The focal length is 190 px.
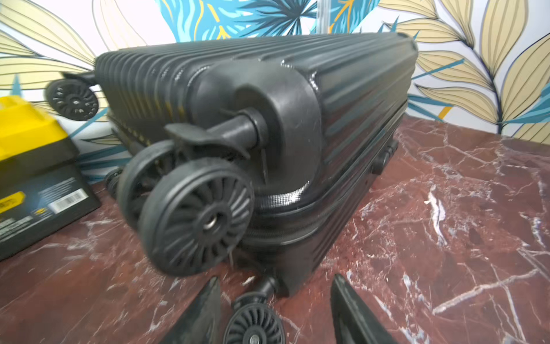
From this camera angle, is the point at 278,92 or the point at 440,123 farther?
the point at 440,123

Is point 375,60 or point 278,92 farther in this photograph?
point 375,60

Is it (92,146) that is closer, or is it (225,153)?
(225,153)

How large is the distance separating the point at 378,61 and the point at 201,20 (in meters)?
0.51

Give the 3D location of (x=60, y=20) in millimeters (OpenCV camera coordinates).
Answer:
(-397, -262, 359)

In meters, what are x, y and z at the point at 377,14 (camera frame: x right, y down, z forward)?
(0.317, -0.456, 0.598)

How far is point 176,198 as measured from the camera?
0.238 ft

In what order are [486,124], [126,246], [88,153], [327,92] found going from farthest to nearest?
[486,124] → [88,153] → [126,246] → [327,92]

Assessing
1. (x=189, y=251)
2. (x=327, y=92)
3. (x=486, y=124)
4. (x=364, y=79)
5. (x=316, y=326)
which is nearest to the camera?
(x=189, y=251)

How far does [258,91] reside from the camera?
0.333 ft

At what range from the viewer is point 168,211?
0.234 feet

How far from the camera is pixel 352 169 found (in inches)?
7.13

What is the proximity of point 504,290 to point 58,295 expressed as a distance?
20.64 inches

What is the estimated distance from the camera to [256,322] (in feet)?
0.53

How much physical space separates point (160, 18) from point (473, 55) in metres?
0.76

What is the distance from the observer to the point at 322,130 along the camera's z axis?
0.12m

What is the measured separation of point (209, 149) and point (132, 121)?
19.6cm

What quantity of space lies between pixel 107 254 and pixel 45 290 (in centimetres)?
6.7

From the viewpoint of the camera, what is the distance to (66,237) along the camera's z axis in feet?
1.04

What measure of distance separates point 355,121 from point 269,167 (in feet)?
0.28

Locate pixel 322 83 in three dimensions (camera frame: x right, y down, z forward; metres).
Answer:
(0.028, -0.050, 0.117)

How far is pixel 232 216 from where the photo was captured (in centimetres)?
9.7

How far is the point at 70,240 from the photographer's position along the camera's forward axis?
1.022 ft
